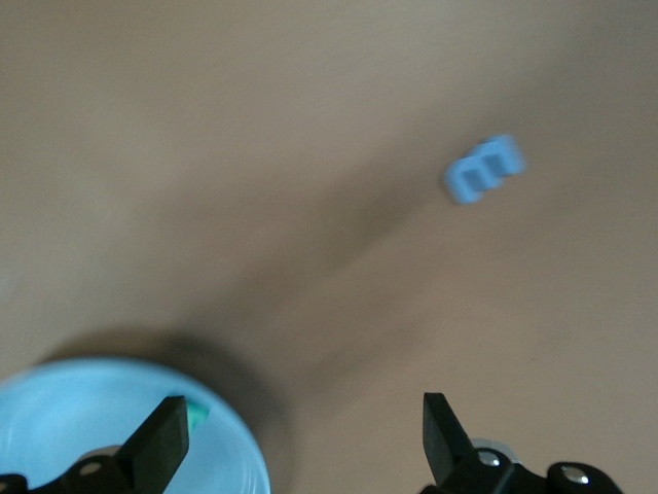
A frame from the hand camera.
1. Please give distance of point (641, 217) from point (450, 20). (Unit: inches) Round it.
approx 6 in
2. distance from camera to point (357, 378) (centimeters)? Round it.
26 cm, roughly.
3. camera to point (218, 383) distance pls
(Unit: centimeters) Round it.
The camera is 26 cm from point (218, 383).
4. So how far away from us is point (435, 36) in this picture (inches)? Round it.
That's 8 in.
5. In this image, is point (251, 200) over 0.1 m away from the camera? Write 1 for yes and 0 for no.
1
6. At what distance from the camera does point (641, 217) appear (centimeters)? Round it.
Roughly 24 cm from the viewpoint.
